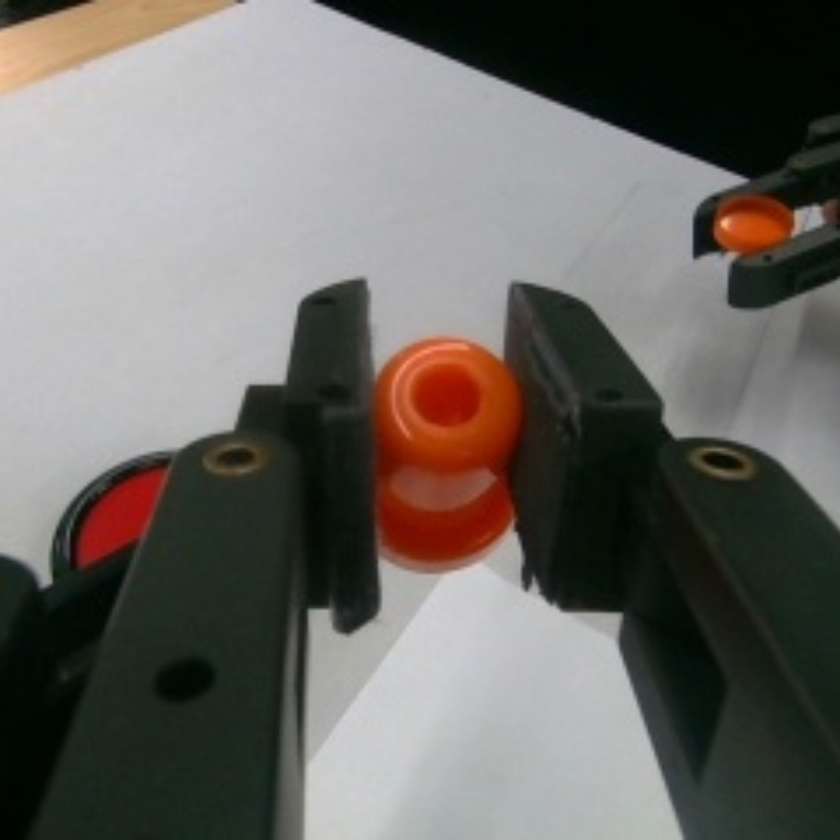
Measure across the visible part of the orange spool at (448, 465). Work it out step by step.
Physical span ≈ 3.1 cm
Opposite edges: (448, 341), (448, 568)
Span in the image = 568 - 341 = 227 px
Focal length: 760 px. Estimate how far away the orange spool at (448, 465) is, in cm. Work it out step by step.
Distance = focal length * physical span / span in the image = 760 * 3.1 / 227 = 10.4 cm
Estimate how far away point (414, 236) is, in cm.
36.5
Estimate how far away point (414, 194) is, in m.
0.391
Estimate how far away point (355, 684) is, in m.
0.212
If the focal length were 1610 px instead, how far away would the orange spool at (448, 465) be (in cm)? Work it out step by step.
Distance = focal length * physical span / span in the image = 1610 * 3.1 / 227 = 22.0 cm
